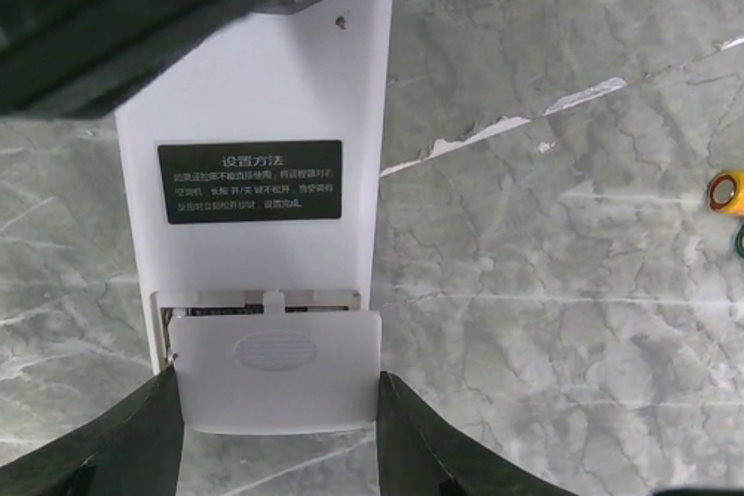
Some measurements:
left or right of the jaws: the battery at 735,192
right

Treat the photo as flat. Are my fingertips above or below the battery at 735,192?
below

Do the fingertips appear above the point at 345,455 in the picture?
yes

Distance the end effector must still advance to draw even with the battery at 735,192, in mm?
28 mm

